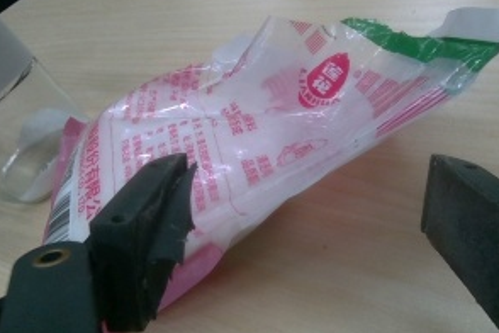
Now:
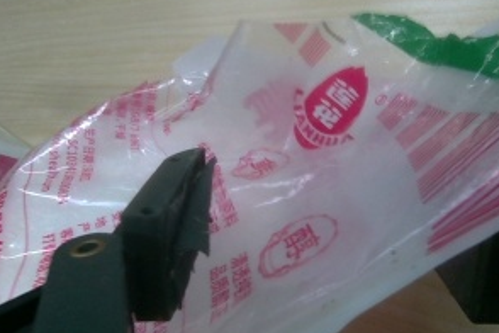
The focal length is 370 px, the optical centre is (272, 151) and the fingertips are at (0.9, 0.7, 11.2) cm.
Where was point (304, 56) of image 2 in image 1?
[308, 47]
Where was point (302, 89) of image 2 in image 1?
[306, 68]
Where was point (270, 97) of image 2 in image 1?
[283, 74]
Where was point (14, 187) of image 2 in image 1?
[103, 126]
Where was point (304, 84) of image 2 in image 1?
[307, 65]
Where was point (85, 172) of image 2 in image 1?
[149, 117]
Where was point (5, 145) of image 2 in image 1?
[67, 113]
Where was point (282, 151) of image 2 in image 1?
[290, 109]
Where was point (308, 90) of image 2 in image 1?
[309, 70]
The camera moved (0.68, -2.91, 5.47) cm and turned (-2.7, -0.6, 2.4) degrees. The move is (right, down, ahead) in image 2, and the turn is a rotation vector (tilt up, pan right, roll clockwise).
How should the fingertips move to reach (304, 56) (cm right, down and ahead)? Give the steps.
Same point in image 1: (308, 47)
Lens distortion: small
Corrected for the turn = (308, 47) rotated by (2.7, 0.6, -2.4) degrees = (308, 26)
Shift in y = 26 - 56 = -30 px
Pixels from centre = 26 - 151 = -125 px
Depth = (focal length * move down - pixels from centre * move ahead) / shift = (370 * (-2.91) - (-125) * 5.47) / (-30) = (-1076.7 - (-683.75)) / (-30) = -392.95 / (-30) = 13.1 cm
Right of the camera = (x - centre x) * depth / focal length = (304 - 272) * 13.1 / 370 = 1.1 cm
Down from the camera = (y - centre y) * depth / focal length = (56 - 151) * 13.1 / 370 = -3.4 cm
From the fingertips = (right, down, depth) - fingertips = (1.1, -3.4, 13.1) - (0.9, 0.7, 11.2) = (0.2, -4.1, 1.9) cm
Is that point where the fingertips would close? no
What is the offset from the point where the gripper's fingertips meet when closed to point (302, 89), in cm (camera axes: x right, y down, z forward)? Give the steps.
Same point in image 1: (306, 68)
Lens distortion: small
Corrected for the turn = (306, 68) rotated by (2.7, 0.6, -2.4) degrees = (306, 48)
Shift in y = 48 - 89 = -41 px
Pixels from centre = 48 - 151 = -103 px
Depth = (focal length * move down - pixels from centre * move ahead) / shift = (370 * (-2.91) - (-103) * 5.47) / (-41) = (-1076.7 - (-563.41)) / (-41) = -513.29 / (-41) = 12.5 cm
Right of the camera = (x - centre x) * depth / focal length = (302 - 272) * 12.5 / 370 = 1.0 cm
Down from the camera = (y - centre y) * depth / focal length = (89 - 151) * 12.5 / 370 = -2.1 cm
From the fingertips = (right, down, depth) - fingertips = (1.0, -2.1, 12.5) - (0.9, 0.7, 11.2) = (0.1, -2.8, 1.3) cm
Is that point where the fingertips would close? no
